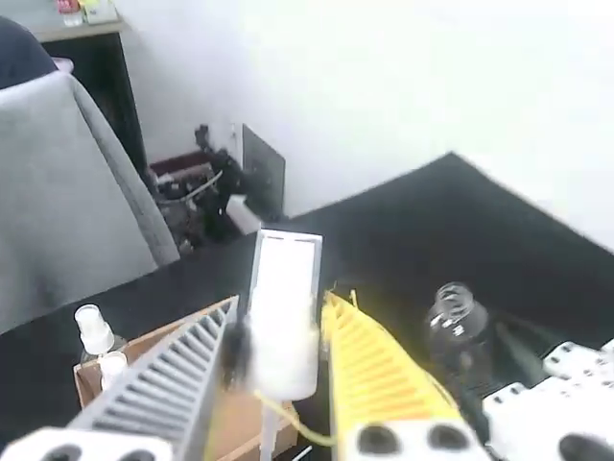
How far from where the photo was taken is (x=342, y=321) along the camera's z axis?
12.0 cm

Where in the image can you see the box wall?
[153, 337]

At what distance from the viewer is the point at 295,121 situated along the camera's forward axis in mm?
1346

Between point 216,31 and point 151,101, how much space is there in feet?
1.59

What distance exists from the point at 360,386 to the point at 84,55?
1.79 meters

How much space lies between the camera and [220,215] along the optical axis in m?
1.77

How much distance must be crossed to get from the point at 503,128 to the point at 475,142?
6.5cm

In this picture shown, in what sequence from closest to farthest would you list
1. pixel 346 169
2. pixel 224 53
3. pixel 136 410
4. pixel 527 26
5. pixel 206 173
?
1. pixel 136 410
2. pixel 527 26
3. pixel 346 169
4. pixel 224 53
5. pixel 206 173

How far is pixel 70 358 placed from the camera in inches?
20.36

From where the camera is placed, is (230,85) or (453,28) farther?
(230,85)

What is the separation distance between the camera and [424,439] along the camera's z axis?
7.5 centimetres

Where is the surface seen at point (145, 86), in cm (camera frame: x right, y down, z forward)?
(-62.2, -56.8, 179.4)

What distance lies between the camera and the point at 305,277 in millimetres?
127

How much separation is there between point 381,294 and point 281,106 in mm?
943

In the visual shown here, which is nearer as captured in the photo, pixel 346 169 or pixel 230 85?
pixel 346 169

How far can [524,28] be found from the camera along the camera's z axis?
70.2 centimetres

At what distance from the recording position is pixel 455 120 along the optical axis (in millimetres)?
875

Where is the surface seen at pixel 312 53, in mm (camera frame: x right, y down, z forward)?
(40, -456, 1157)
